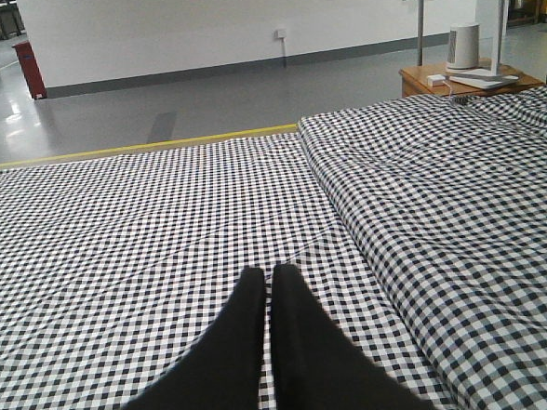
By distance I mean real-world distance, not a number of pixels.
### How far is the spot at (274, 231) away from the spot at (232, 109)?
The Euclidean distance from the spot at (274, 231) to the spot at (232, 109) measures 2.773 m.

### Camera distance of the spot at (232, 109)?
The camera's distance to the spot at (232, 109) comes out to 3.637 m.

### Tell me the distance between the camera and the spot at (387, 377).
Looking through the camera, the spot at (387, 377) is about 0.072 m away.

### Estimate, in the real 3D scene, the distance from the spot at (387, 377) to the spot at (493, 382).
The spot at (387, 377) and the spot at (493, 382) sit about 0.547 m from each other.

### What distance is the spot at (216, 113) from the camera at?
The picture puts the spot at (216, 113) at a depth of 3.583 m.

